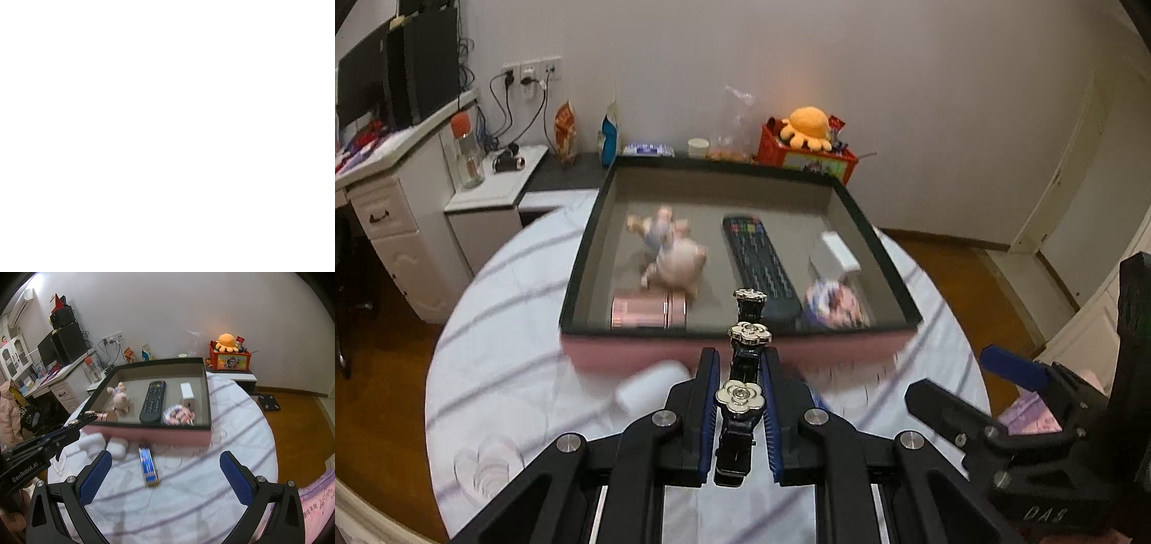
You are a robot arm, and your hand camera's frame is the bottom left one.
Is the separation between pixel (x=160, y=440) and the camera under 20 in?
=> yes
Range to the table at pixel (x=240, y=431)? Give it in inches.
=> Approximately 8.5 in.
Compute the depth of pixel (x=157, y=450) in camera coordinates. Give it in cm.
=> I'd estimate 22.9 cm.
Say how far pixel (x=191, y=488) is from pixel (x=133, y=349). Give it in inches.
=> About 49.4 in apart.
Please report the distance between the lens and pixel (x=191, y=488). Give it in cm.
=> It's about 17.0 cm away.
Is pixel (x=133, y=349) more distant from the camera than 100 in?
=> no
